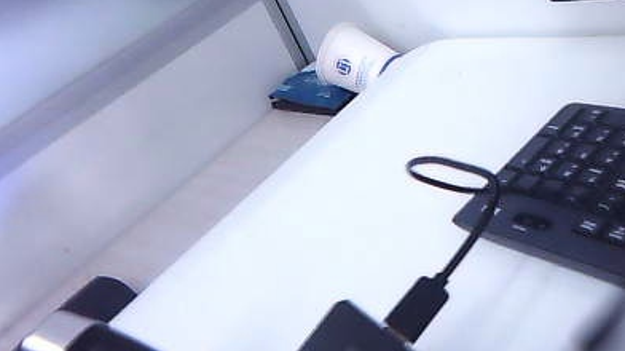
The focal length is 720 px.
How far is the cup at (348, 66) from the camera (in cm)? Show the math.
Actual size ≈ 6.6 cm
Edges: (337, 86), (368, 35)
Apparent size = √((368 - 337)² + (86 - 35)²) = 60 px
Depth = focal length × actual size / apparent size = 720 × 6.6 / 60 = 79.2 cm
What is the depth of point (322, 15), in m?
0.883
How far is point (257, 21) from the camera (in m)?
0.900
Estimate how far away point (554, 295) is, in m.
0.413
